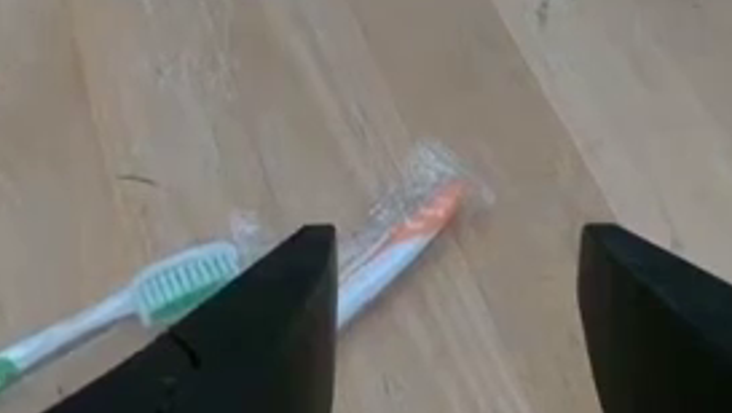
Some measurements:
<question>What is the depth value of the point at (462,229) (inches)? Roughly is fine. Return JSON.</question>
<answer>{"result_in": 10}</answer>
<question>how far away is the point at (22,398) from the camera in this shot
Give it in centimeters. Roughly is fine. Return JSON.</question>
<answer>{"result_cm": 24}</answer>
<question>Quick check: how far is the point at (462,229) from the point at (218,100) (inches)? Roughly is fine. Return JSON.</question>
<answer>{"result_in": 4}</answer>
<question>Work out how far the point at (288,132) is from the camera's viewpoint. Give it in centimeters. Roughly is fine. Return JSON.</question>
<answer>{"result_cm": 28}</answer>
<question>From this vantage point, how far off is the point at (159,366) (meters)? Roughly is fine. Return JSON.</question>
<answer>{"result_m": 0.07}</answer>
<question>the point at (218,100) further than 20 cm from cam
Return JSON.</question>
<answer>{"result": true}</answer>
